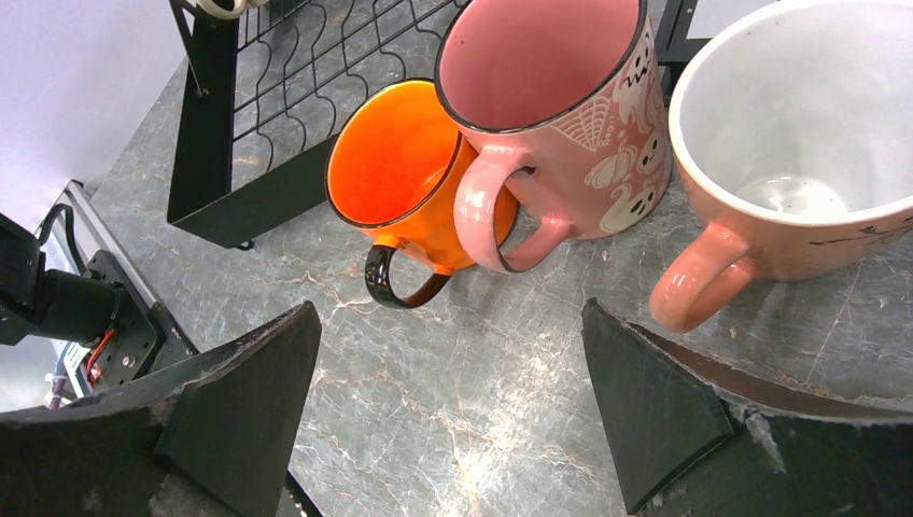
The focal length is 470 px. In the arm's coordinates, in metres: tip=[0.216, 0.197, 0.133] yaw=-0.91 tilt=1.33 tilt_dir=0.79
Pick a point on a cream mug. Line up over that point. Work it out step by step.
Cream mug: pixel (790, 108)
Where the gripper would land: (557, 373)
Error right in the picture ≈ 0.122 m
Error up in the picture ≈ 0.087 m
Picture right, in the arm's axes = (cos(yaw), sin(yaw)) = (cos(-0.91), sin(-0.91)) = (0.614, -0.790)
Picture up, in the arm's axes = (-sin(yaw), cos(yaw)) = (0.790, 0.614)
Move = error right · picture right + error up · picture up = 0.122 · (0.614, -0.790) + 0.087 · (0.790, 0.614) = (0.144, -0.043) m
Goal = tip + move = (0.216, 0.197) + (0.144, -0.043) = (0.360, 0.154) m
Distance to move = √(0.144² + (-0.043)²) = 0.150 m
Already lined up (within 0.02 m)? 0.150 ≥ 0.02, so no
